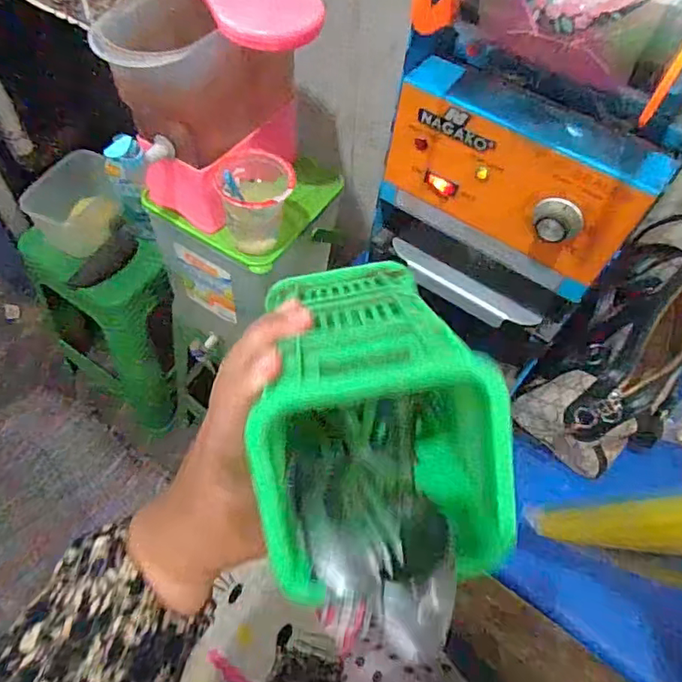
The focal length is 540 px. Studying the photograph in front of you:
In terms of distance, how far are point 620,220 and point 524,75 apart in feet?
0.409

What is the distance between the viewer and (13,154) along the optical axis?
3.855 ft

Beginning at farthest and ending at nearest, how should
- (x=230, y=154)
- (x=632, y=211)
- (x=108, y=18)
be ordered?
(x=230, y=154)
(x=108, y=18)
(x=632, y=211)

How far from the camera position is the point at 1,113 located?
3.639 feet

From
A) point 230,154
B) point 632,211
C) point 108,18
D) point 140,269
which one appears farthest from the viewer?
point 140,269

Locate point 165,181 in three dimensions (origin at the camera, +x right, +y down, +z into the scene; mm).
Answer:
(-222, -204, 664)

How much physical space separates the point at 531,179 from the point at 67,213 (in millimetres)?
896

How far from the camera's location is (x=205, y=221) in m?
0.691

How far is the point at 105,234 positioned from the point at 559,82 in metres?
0.895

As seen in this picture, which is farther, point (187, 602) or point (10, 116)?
point (10, 116)

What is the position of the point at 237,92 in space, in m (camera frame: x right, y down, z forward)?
(-0.117, -0.282, 0.587)

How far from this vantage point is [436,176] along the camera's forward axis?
0.452 metres

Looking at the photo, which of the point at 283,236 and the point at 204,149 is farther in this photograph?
the point at 283,236

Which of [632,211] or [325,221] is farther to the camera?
[325,221]

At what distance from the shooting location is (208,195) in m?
0.643

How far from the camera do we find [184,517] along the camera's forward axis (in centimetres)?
28.3

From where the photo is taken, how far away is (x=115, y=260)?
1.043 m

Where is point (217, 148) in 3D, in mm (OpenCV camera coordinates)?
(-144, -225, 608)

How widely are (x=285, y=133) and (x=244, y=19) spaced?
0.728ft

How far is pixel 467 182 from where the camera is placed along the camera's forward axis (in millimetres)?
440

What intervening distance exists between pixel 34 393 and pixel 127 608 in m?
1.221

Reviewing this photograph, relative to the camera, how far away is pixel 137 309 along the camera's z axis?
106.7 centimetres

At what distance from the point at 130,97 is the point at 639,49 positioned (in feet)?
1.534
